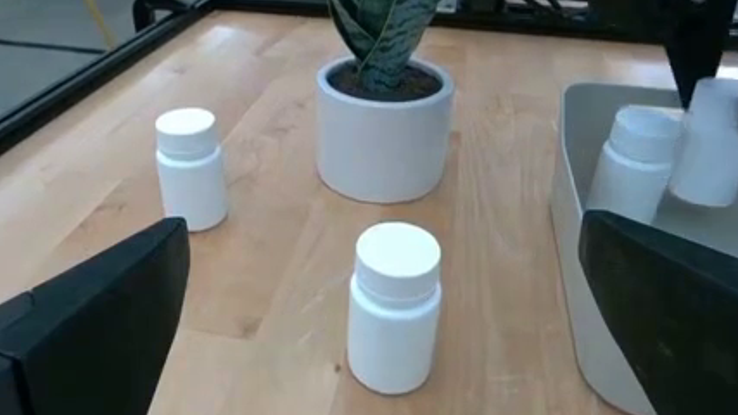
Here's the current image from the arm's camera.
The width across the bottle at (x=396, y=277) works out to 38 mm.
